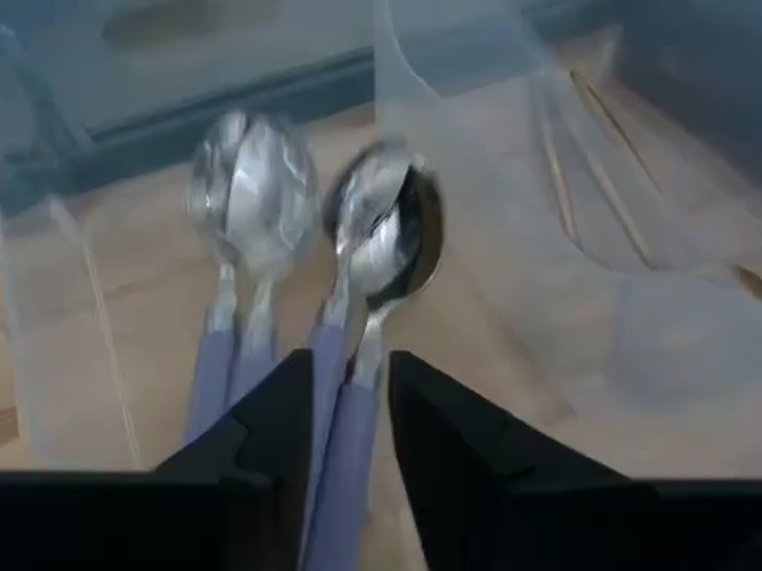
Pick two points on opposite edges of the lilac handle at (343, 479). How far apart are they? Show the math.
Real size ≈ 1.3 cm
Endpoints: (320, 475), (367, 483)
Size in the image = √((367 - 320)² + (483 - 475)²) = 48 px
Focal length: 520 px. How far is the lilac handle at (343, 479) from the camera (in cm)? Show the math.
Depth = focal length × real size / size in the image = 520 × 1.3 / 48 = 14.1 cm
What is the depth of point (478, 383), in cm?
17.5
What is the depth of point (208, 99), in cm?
22.5
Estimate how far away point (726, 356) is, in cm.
17.9
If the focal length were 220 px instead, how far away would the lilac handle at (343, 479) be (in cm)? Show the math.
Depth = focal length × real size / size in the image = 220 × 1.3 / 48 = 6.0 cm
